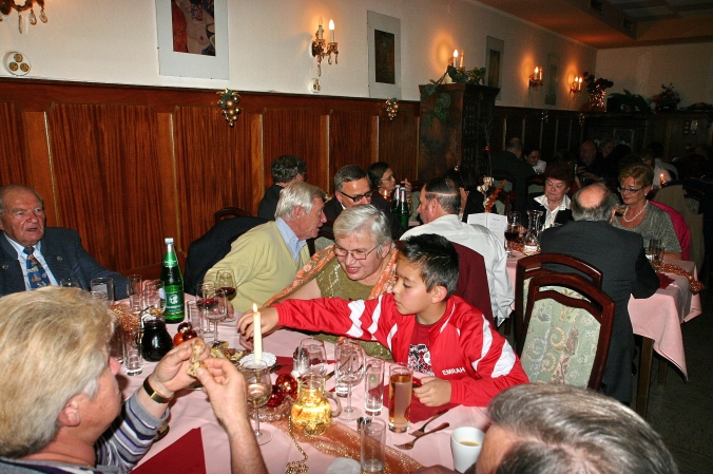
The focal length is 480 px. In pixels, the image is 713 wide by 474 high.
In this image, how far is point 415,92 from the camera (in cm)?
748

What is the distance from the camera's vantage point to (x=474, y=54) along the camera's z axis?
28.4 feet

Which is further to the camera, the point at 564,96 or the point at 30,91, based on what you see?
the point at 564,96

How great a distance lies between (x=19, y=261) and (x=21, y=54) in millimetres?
1575

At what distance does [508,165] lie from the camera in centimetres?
720

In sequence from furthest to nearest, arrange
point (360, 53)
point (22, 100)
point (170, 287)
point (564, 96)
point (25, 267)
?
1. point (564, 96)
2. point (360, 53)
3. point (22, 100)
4. point (25, 267)
5. point (170, 287)

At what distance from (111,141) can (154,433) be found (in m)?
3.31

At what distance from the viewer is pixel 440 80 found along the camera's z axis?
7297 millimetres

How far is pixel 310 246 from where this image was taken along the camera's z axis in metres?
3.72

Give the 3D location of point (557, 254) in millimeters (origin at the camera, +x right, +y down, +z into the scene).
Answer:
(1007, 90, 2422)

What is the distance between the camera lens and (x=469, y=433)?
1313 mm

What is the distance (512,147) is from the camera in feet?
27.2

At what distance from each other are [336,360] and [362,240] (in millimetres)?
778

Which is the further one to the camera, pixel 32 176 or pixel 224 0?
pixel 224 0

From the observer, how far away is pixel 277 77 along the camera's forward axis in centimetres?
538

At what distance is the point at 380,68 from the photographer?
265 inches

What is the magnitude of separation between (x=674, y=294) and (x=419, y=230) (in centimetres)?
155

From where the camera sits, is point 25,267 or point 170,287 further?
point 25,267

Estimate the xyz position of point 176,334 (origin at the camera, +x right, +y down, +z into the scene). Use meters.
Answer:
(-0.77, 0.41, 2.07)

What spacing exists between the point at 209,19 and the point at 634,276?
164 inches

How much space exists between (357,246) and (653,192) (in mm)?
4825

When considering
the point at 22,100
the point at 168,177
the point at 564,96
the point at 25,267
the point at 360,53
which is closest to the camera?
the point at 25,267

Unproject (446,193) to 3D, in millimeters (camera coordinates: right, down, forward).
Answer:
(593, -284, 3180)
